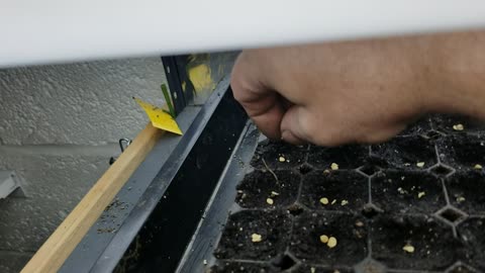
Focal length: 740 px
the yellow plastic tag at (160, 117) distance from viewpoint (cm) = 52.1
